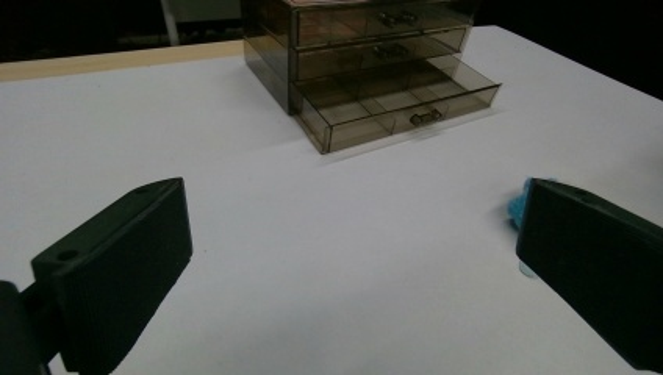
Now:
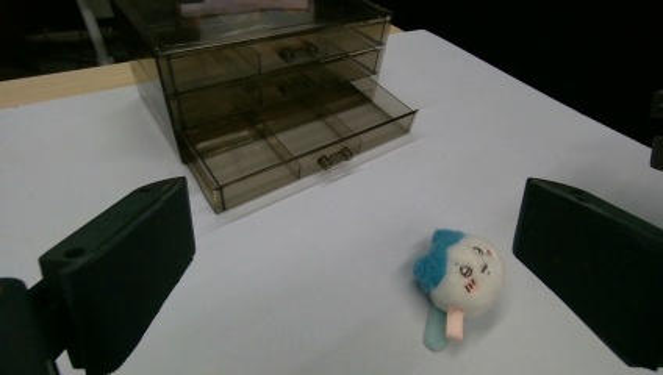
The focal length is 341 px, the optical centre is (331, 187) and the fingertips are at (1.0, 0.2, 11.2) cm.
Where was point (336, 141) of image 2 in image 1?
[427, 102]
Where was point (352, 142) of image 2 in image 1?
[441, 106]
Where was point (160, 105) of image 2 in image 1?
[278, 62]
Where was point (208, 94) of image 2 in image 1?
[321, 51]
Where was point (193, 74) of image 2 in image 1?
[313, 30]
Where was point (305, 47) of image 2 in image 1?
[405, 16]
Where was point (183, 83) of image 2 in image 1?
[304, 39]
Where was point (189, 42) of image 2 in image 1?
[315, 2]
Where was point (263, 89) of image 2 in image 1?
[364, 53]
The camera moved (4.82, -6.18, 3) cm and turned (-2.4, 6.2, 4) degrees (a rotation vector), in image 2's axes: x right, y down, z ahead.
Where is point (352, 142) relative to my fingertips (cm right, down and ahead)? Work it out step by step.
Match in image 1: (441, 106)
Lens distortion: small
Corrected for the turn = (441, 106) rotated by (2.4, -6.2, -4) degrees = (396, 87)
Shift in y = 87 - 142 = -55 px
Pixels from centre = 87 - 187 = -100 px
Depth = (focal length · move down - pixels from centre · move ahead) / shift = (341 · (-6.18) - (-100) · 3) / (-55) = (-2107.38 - (-300)) / (-55) = -1807.38 / (-55) = 32.9 cm
Right of the camera = (x - centre x) · depth / focal length = (352 - 331) · 32.9 / 341 = 2.0 cm
Down from the camera = (y - centre y) · depth / focal length = (142 - 187) · 32.9 / 341 = -4.3 cm
Offset = (right, down, depth) - fingertips = (2.0, -4.3, 32.9) - (1.0, 0.2, 11.2) = (1.0, -4.5, 21.7) cm
If I closed now, would that point be between the fingertips? no
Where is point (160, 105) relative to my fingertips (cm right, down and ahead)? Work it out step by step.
Match in image 1: (278, 62)
Lens distortion: small
Corrected for the turn = (278, 62) rotated by (2.4, -6.2, -4) degrees = (229, 48)
Shift in x = 229 - 160 = 69 px
Pixels from centre = 229 - 331 = -102 px
Depth = (focal length · move right - pixels from centre · move ahead) / shift = (341 · 4.82 - (-102) · 3) / 69 = (1643.62 - (-306)) / 69 = 1949.62 / 69 = 28.3 cm
Right of the camera ≈ -14.4 cm
Down from the camera ≈ -6.9 cm
Offset = (right, down, depth) - fingertips = (-14.4, -6.9, 28.3) - (1.0, 0.2, 11.2) = (-15.4, -7.1, 17.1) cm
If I closed now, would that point be between the fingertips? no
